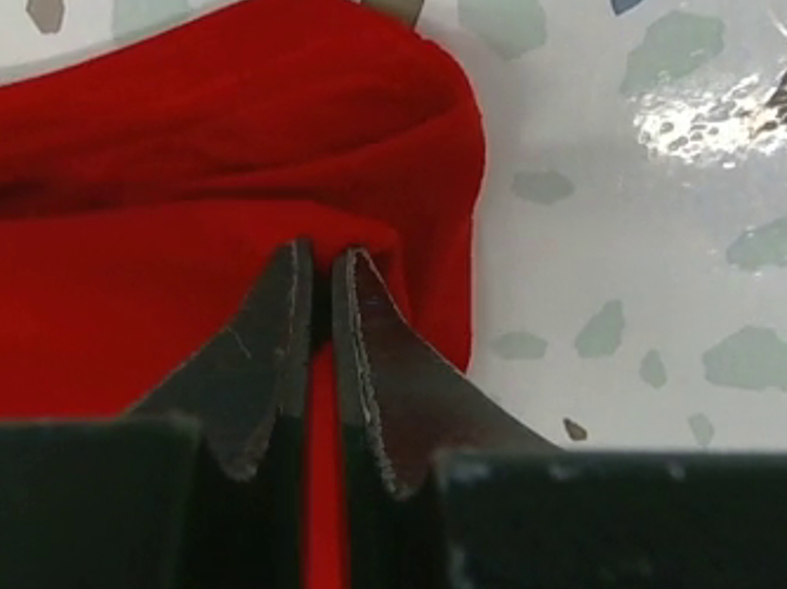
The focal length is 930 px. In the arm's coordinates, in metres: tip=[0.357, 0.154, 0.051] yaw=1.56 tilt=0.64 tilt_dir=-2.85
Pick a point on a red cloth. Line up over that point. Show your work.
Red cloth: at (12, 250)
Going straight down, the gripper lands at: (355, 215)
Offset right in the image ≈ -0.071 m
Offset up in the image ≈ -0.013 m
Image right, in the arm's axes = (cos(yaw), sin(yaw)) = (cos(1.56), sin(1.56)) = (0.011, 1.000)
Image up, in the arm's axes = (-sin(yaw), cos(yaw)) = (-1.000, 0.011)
Move = offset right · image right + offset up · image up = -0.071 · (0.011, 1.000) + (-0.013) · (-1.000, 0.011) = (0.012, -0.071) m
Target = tip + move = (0.357, 0.154) + (0.012, -0.071) = (0.369, 0.083) m
Length of the move = √(0.012² + (-0.071)²) = 0.072 m
Lined up already (within 0.02 m)? 0.072 ≥ 0.02, so no
